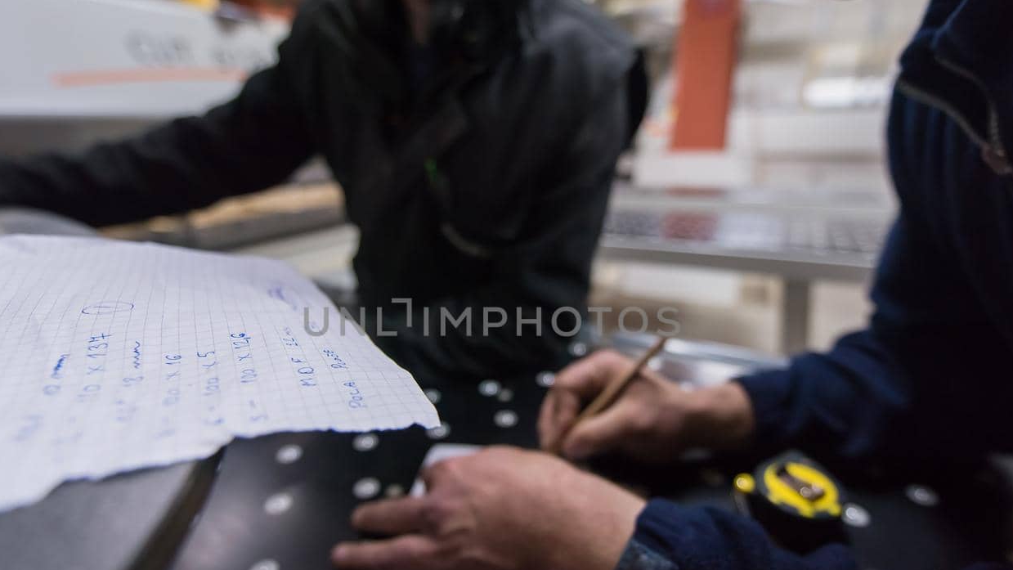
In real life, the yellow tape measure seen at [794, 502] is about three inches long.
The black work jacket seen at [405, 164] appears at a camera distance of twenty-nine inches.
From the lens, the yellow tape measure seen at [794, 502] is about nineteen inches away.
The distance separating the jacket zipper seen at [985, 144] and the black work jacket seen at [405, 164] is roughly twenty inches.
